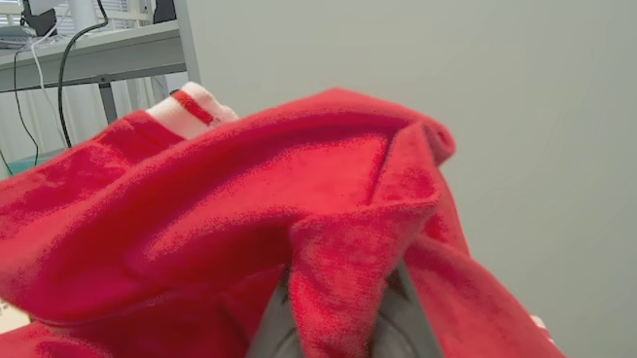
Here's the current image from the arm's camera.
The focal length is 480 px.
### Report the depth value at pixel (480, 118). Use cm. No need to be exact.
66 cm

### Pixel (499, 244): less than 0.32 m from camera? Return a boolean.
False

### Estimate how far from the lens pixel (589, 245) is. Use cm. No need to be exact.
65 cm

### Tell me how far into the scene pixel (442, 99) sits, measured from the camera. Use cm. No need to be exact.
67 cm

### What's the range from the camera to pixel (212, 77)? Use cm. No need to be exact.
81 cm

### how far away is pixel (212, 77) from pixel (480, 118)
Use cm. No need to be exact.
44 cm

